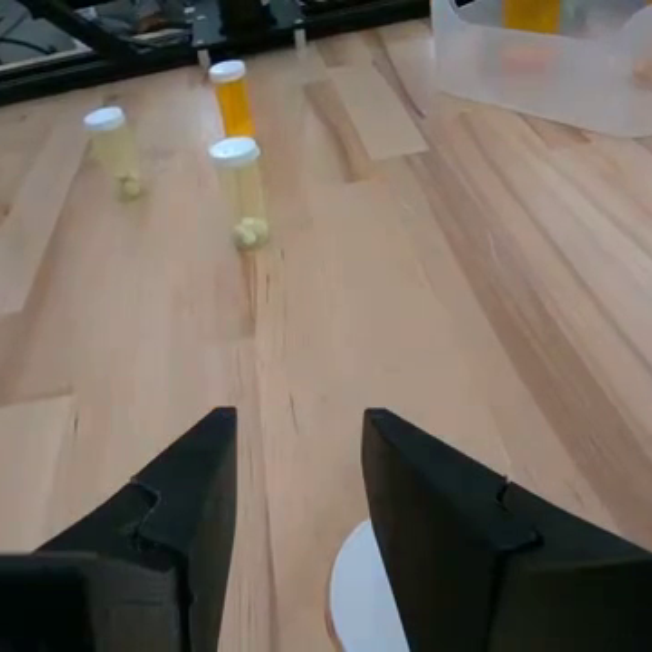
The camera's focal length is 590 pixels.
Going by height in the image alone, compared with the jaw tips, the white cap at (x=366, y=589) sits lower.
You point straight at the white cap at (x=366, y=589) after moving 2.6cm right and 9.1cm down.
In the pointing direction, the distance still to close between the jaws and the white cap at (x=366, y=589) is 5.3cm.
